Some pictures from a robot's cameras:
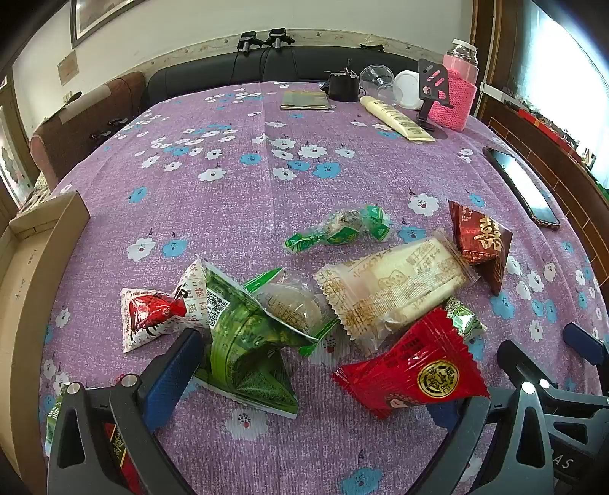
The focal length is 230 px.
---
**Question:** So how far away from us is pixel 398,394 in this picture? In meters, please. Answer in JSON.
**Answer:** {"value_m": 0.065}

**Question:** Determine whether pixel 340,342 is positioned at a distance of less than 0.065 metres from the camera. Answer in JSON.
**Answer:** {"value": false}

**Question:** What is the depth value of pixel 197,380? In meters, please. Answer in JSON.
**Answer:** {"value_m": 0.096}

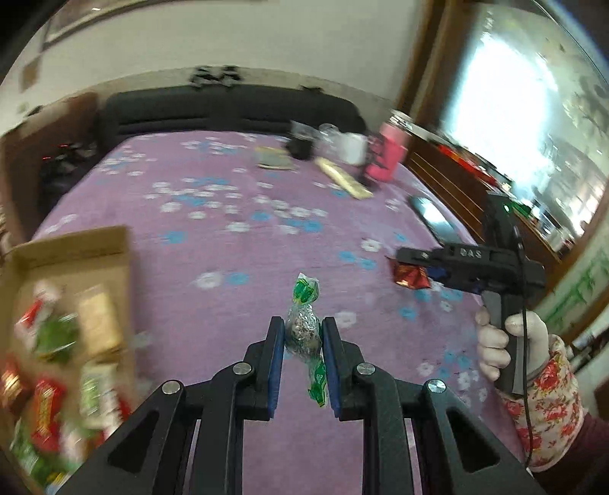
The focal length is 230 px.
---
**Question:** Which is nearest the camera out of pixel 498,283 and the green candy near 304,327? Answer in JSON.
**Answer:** {"value": "green candy near 304,327"}

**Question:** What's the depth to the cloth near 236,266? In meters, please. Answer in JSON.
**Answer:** {"value_m": 0.255}

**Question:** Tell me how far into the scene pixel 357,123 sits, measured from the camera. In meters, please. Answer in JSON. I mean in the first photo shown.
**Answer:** {"value_m": 0.281}

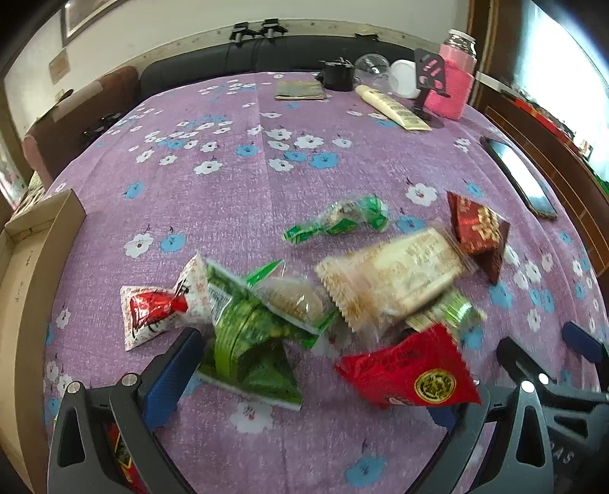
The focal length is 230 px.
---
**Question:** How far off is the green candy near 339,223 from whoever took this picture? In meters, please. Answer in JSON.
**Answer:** {"value_m": 0.138}

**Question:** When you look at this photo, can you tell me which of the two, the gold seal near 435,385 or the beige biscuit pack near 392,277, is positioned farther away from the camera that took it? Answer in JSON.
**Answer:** {"value": "beige biscuit pack"}

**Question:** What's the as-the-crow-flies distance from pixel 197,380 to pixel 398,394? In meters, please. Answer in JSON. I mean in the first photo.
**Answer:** {"value_m": 0.090}

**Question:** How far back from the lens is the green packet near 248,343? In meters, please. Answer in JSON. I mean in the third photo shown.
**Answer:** {"value_m": 0.085}

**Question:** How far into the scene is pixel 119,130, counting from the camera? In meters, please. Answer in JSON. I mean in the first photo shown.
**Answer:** {"value_m": 0.337}

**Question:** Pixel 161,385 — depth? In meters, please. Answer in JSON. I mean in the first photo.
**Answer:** {"value_m": 0.063}

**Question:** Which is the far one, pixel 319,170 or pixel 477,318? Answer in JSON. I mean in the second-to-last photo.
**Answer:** {"value": "pixel 319,170"}

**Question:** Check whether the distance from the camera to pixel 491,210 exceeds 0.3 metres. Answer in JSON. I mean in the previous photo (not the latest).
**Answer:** {"value": false}

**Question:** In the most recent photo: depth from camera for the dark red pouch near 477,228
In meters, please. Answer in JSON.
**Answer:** {"value_m": 0.118}

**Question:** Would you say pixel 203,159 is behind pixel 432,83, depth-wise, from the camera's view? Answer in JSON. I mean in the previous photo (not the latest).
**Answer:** {"value": false}

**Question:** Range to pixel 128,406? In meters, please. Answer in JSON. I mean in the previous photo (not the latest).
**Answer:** {"value_m": 0.121}

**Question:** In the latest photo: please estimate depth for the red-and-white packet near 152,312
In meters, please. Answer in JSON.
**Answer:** {"value_m": 0.100}

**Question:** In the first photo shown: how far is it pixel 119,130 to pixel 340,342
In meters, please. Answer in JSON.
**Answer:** {"value_m": 0.582}

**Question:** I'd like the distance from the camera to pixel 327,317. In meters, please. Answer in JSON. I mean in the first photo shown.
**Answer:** {"value_m": 0.104}

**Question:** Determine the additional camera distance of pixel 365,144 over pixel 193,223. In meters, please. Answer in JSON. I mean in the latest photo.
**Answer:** {"value_m": 0.062}

